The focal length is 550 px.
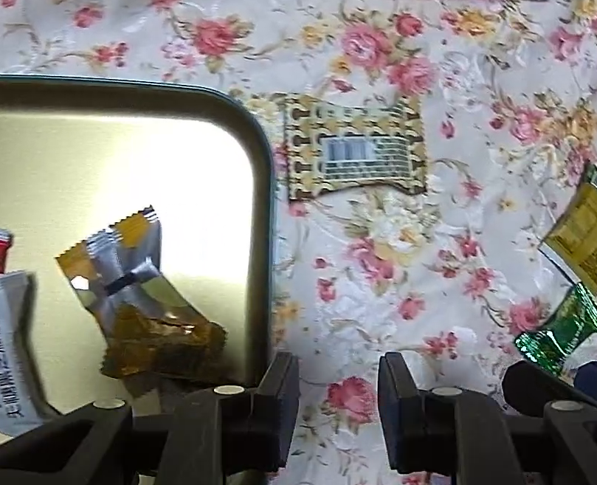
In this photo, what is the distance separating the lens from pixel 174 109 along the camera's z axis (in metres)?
0.254

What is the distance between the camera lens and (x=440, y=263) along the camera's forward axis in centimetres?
28.0

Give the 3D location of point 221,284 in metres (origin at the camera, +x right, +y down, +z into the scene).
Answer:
(-0.036, 0.020, 0.257)

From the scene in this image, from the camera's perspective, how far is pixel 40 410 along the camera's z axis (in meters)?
0.223

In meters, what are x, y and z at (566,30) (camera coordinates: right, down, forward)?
(0.167, -0.135, 0.300)

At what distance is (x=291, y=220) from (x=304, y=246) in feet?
0.046

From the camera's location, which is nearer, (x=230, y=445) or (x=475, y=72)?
(x=230, y=445)

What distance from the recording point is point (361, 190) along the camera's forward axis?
27.6 cm

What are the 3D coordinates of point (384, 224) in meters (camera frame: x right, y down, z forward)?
(0.043, -0.009, 0.277)

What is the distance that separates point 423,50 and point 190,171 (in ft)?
0.475

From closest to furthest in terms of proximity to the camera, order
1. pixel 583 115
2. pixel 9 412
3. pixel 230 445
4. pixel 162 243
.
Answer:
pixel 230 445, pixel 9 412, pixel 162 243, pixel 583 115

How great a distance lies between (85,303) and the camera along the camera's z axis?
0.237 m

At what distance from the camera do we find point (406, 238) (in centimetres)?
27.8

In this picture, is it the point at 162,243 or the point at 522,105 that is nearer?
the point at 162,243

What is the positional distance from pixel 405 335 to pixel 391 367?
0.486 feet

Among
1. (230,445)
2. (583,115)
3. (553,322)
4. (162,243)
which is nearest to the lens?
(230,445)

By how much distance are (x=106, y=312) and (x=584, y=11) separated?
1.078ft

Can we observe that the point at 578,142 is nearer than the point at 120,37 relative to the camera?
No

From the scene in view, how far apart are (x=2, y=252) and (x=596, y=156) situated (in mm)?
340

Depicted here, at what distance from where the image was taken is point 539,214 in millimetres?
291

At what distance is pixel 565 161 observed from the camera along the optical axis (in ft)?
0.987

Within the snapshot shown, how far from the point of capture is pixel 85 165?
24.9 centimetres

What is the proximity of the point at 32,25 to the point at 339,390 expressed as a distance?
24.2 cm
